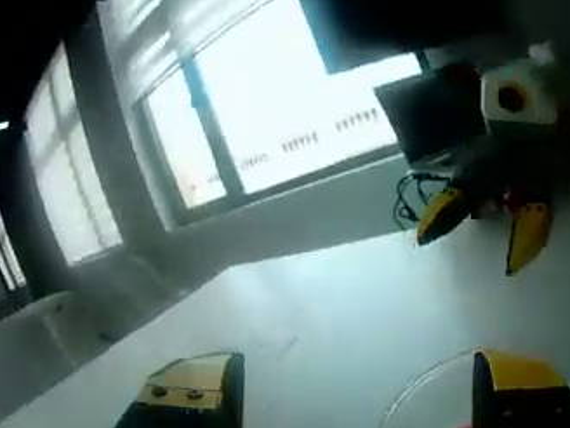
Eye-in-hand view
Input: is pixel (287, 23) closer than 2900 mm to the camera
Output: yes
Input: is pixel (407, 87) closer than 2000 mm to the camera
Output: yes
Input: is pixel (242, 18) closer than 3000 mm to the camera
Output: yes
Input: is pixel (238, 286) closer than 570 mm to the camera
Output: no
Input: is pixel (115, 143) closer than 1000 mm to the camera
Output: no
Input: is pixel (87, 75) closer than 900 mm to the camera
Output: no
